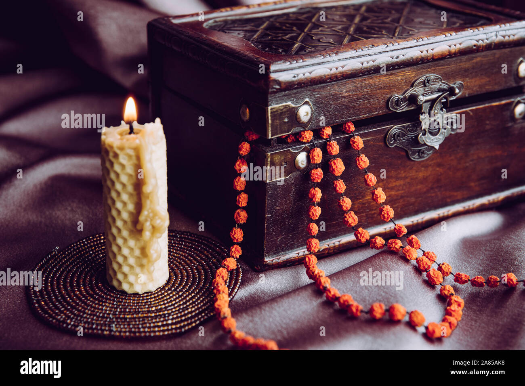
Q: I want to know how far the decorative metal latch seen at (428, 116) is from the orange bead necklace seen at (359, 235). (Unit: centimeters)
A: Straight line: 9.0 centimeters.
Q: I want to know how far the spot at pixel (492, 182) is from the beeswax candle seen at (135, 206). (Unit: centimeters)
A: Straight line: 26.4 centimeters.
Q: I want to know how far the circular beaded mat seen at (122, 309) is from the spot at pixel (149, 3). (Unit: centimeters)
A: Straight line: 28.5 centimeters.
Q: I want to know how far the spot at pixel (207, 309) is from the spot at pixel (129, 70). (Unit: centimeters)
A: Straight line: 24.7 centimeters.
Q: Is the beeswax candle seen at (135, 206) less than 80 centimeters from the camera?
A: yes
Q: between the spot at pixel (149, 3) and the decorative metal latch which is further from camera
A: The spot at pixel (149, 3).
